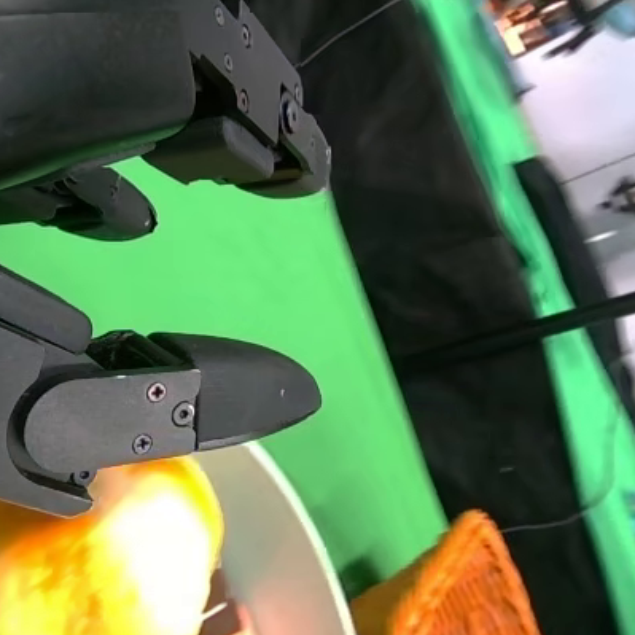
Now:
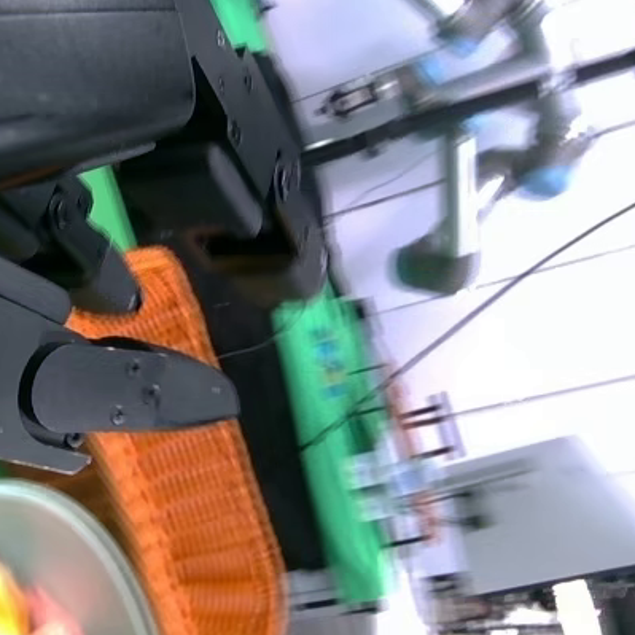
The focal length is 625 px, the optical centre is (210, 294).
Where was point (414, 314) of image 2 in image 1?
out of view
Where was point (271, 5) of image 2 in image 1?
[529, 89]
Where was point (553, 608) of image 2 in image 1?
out of view
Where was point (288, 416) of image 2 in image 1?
[607, 613]
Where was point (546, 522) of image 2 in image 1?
out of view
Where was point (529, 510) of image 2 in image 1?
out of view
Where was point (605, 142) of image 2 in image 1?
out of view
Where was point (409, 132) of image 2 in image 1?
out of view
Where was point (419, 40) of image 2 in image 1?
out of view
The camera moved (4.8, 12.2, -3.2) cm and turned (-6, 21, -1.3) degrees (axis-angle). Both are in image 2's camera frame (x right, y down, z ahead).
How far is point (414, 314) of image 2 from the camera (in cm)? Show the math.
Match in image 1: out of view, so can't triangulate
Estimated depth ≈ 185.3 cm
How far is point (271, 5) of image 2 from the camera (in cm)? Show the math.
Match in image 1: (529, 89)
Lens distortion: small
With the camera's turn undone = (529, 89) rotated by (6, -21, 1.3) degrees = (287, 45)
Parallax in y = 45 − 5 = 40 px
Pixels from centre = 45 − 294 = -249 px
Depth = (focal length × move down − pixels from centre × move ahead) ÷ parallax = (625 × 12.2 − (-249) × (-3.2)) ÷ 40 = (7625 − 796.8) ÷ 40 = 6828.2 ÷ 40 = 170.7 cm
